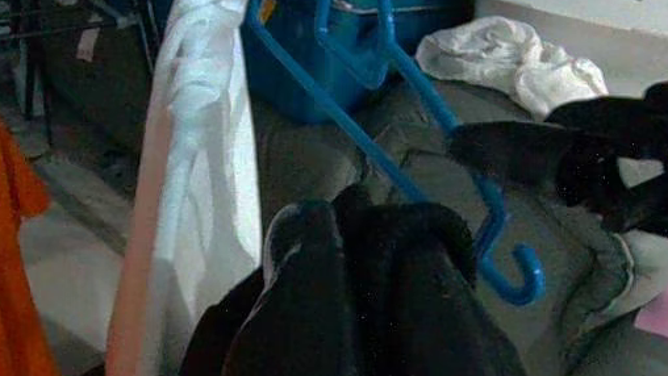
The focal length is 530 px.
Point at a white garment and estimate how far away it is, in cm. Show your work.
Pixel: (493, 51)
Edge pixels: (504, 91), (530, 26)
Apparent size = √((530 − 504)² + (91 − 26)²) = 70 px
True size ≈ 9.3 cm
Depth = focal length × true size / apparent size = 530 × 9.3 / 70 = 70.4 cm
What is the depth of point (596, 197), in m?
0.22
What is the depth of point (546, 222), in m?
0.67
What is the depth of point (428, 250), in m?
0.07
